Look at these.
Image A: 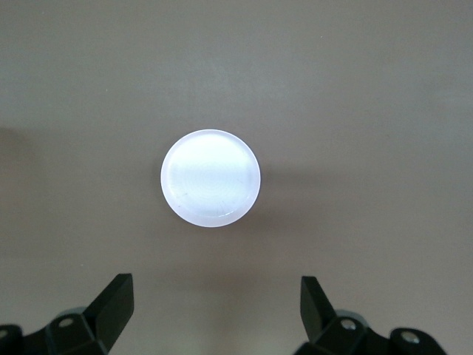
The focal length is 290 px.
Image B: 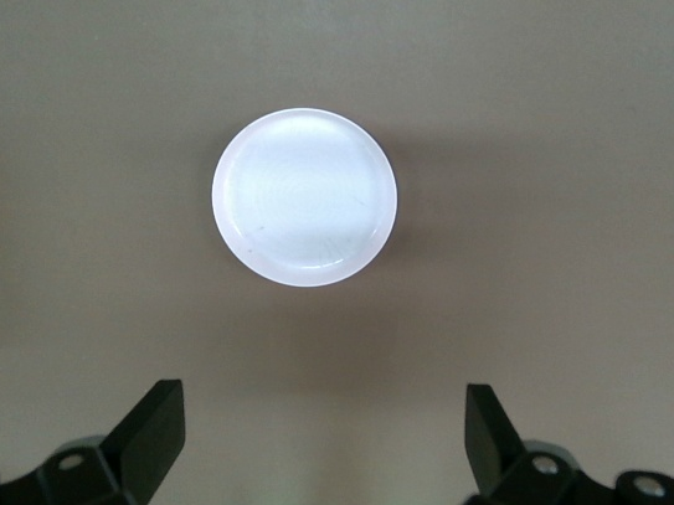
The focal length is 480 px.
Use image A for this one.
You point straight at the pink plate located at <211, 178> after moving 3.8 cm to the left and 1.5 cm up.
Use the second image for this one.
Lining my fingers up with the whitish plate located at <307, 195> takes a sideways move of 4.1 cm to the left.
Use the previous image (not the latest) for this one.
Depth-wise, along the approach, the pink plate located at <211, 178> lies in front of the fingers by 39.0 cm.
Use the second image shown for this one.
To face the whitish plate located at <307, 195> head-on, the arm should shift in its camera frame up.
